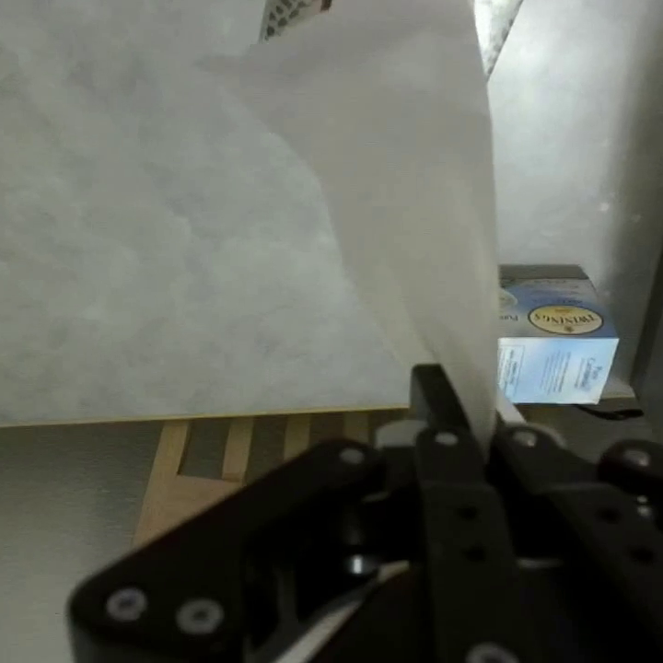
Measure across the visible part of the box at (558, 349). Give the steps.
Actual size ≈ 11.1 cm
Edges: (558, 267), (558, 402)
Size in pixels = 402 - 267 = 135 px
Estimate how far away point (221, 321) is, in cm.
60.5
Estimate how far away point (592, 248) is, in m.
0.535
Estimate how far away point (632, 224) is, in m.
0.520
